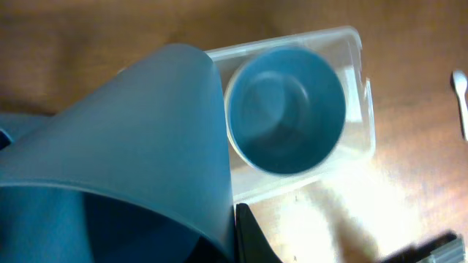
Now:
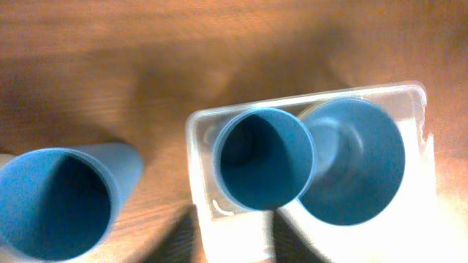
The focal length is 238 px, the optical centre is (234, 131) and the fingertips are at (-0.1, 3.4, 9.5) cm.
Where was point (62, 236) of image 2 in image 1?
out of view
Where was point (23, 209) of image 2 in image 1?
out of view
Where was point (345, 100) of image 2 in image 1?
[281, 48]
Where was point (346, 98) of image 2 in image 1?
[283, 46]
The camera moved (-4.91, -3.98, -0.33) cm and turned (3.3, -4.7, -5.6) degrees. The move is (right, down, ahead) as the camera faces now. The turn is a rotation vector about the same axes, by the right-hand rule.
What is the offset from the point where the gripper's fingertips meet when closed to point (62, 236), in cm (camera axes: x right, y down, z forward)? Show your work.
Same point in image 1: out of view, so can't triangulate
Depth ≈ 21.0 cm
Right of the camera ≈ -15.4 cm
Down from the camera ≈ 9.4 cm
From the fingertips = (right, down, depth) − fingertips = (-15.4, 9.4, 21.0) − (-0.1, 3.4, 9.5) = (-15.3, 6.0, 11.5) cm
Would closing now pinch that exact spot? no
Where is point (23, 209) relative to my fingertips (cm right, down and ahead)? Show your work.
Same point in image 1: out of view, so can't triangulate
Depth ≈ 19.9 cm
Right of the camera ≈ -17.9 cm
Down from the camera ≈ 6.6 cm
From the fingertips = (right, down, depth) − fingertips = (-17.9, 6.6, 19.9) − (-0.1, 3.4, 9.5) = (-17.8, 3.2, 10.4) cm
Would closing now pinch that exact spot? no
